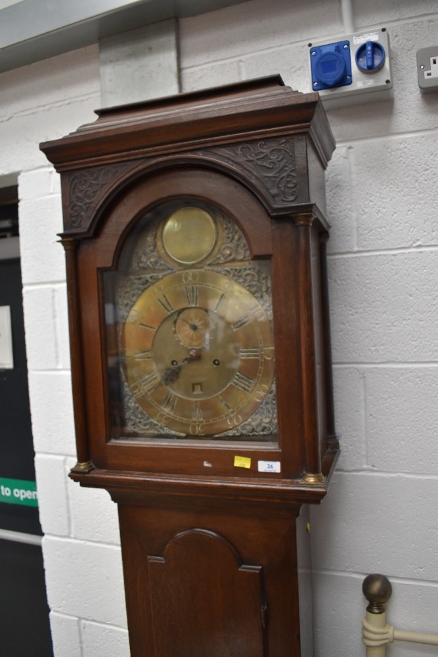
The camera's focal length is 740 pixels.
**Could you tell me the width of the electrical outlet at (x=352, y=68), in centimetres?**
16.1 centimetres

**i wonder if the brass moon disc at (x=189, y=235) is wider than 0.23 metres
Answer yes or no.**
No

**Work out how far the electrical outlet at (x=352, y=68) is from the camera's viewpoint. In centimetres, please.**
147.8 centimetres

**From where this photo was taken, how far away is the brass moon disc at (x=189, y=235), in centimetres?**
136.0 centimetres

